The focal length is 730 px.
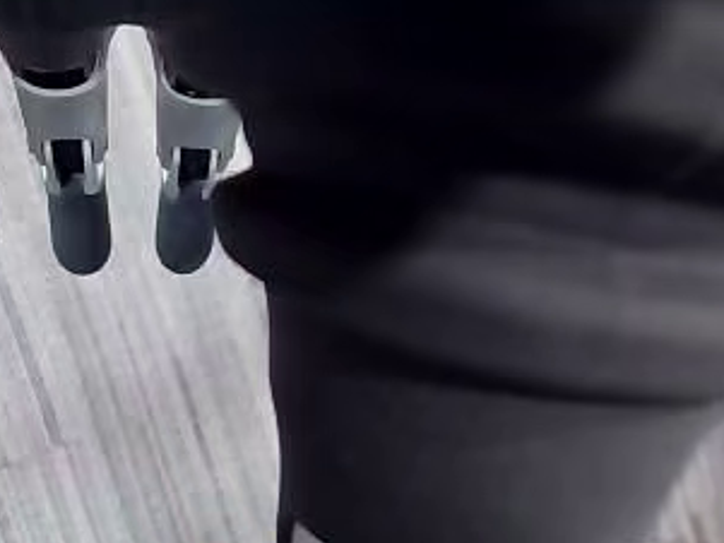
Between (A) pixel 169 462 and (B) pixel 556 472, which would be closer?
(B) pixel 556 472

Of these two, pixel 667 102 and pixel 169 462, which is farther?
pixel 169 462

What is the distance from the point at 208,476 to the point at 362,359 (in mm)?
630

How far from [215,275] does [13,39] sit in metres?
0.593

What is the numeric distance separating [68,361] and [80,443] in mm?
71

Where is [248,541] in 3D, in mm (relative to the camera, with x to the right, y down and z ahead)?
(-106, 258, 662)

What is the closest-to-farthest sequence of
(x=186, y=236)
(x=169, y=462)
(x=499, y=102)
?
(x=499, y=102) → (x=186, y=236) → (x=169, y=462)

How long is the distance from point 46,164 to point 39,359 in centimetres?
45.6

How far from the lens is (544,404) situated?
6.3 centimetres

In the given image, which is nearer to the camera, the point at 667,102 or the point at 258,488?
the point at 667,102

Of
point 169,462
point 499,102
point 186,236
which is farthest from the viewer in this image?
point 169,462

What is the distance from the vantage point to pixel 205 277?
2.260 feet

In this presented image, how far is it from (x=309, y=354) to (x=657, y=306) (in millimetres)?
28

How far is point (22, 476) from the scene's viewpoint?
535mm

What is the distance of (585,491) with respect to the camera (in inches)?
2.90

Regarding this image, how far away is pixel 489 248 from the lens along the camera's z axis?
6.1 centimetres

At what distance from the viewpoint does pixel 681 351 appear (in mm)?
67

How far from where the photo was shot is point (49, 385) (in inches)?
22.23

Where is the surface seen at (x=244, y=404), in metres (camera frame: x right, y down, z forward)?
(-0.114, 0.129, 0.689)

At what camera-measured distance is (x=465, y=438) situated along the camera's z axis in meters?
0.064

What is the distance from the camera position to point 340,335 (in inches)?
2.41

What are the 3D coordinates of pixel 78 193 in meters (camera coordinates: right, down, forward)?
(-0.069, -0.019, 0.170)
